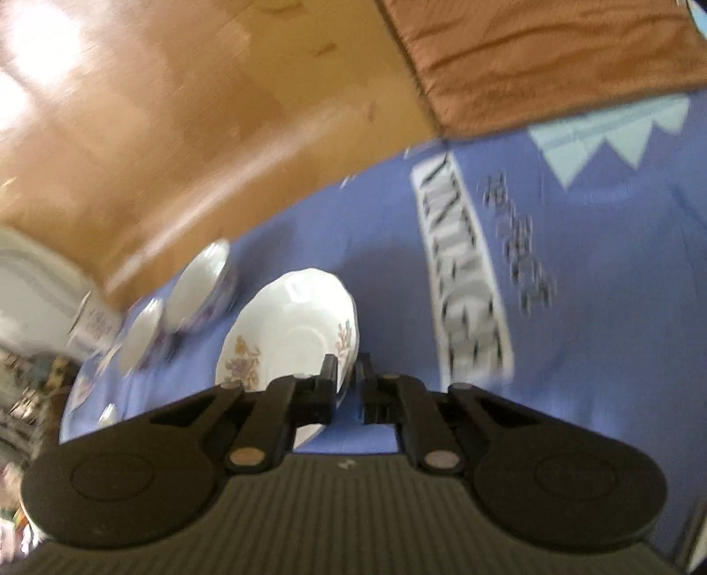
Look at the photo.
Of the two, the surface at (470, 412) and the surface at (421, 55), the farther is the surface at (421, 55).
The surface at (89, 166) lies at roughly 0.376 m from the camera.
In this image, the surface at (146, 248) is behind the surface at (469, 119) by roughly 0.266 m.
